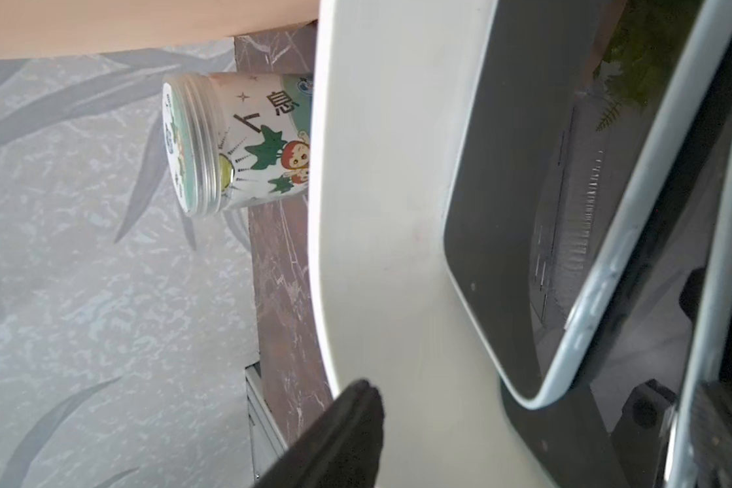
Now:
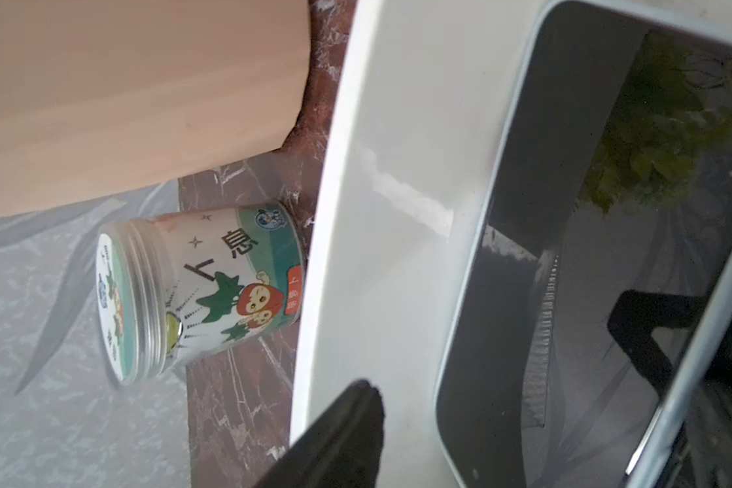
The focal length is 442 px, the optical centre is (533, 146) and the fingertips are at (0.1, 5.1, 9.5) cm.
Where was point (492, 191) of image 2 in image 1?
[491, 31]
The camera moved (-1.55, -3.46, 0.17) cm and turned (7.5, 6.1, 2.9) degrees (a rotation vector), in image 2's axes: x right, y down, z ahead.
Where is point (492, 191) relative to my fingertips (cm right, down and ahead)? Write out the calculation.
Match in image 1: (491, 31)
Lens distortion: small, but non-square pixels can throw off triangulation
Depth ≈ 13.7 cm
Right of the camera = (x - centre x) × depth / focal length = (492 - 533) × 13.7 / 442 = -1.3 cm
Down from the camera = (y - centre y) × depth / focal length = (191 - 146) × 13.7 / 442 = 1.4 cm
From the fingertips = (right, down, depth) - fingertips = (-1.3, 1.4, 13.7) - (0.1, 5.1, 9.5) = (-1.4, -3.7, 4.2) cm
Between the fingers? no
